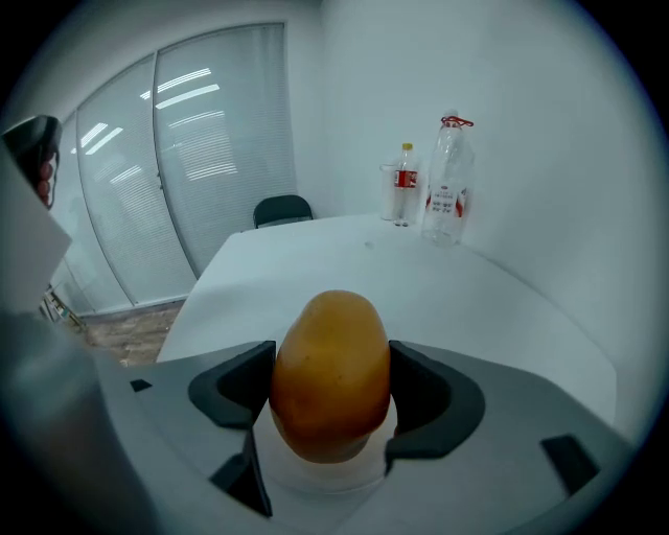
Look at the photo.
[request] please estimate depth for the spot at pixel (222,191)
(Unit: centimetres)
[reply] Estimated at 107.4 centimetres.
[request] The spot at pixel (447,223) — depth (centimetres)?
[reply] Around 31.8 centimetres.
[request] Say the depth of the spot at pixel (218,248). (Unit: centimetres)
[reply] About 128.2 centimetres from the camera.
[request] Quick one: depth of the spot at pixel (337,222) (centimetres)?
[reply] Roughly 53.8 centimetres from the viewpoint.
